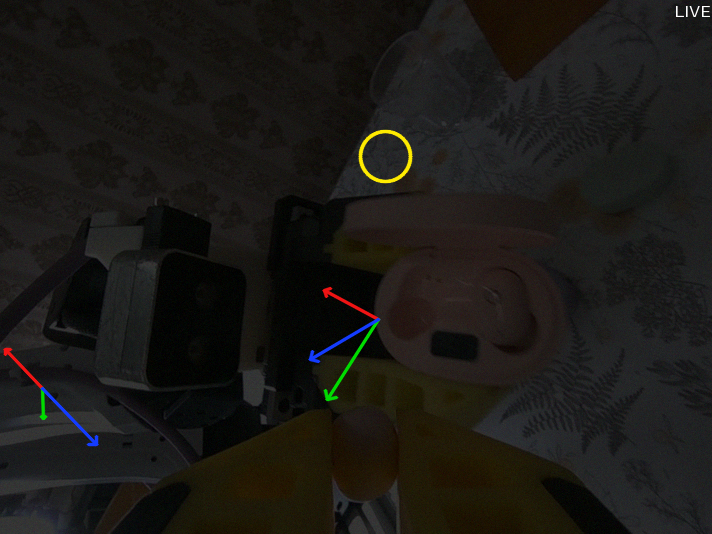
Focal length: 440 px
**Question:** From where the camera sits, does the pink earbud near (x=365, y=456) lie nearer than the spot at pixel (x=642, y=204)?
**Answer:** Yes.

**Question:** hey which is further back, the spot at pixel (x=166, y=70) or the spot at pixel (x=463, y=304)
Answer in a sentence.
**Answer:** Between the spot at pixel (x=463, y=304) and the spot at pixel (x=166, y=70), the one that lies farther from the camera is the spot at pixel (x=166, y=70).

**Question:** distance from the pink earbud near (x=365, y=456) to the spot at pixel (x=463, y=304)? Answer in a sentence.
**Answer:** The distance from the pink earbud near (x=365, y=456) to the spot at pixel (x=463, y=304) is 6.2 centimetres.

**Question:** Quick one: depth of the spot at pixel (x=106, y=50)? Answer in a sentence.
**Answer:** From the viewpoint of this photo, the spot at pixel (x=106, y=50) is 52.7 centimetres away.

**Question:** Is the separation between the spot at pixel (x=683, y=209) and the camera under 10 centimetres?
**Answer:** No.

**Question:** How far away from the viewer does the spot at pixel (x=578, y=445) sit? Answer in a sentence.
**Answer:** The camera sees the spot at pixel (x=578, y=445) at a depth of 30.7 centimetres.

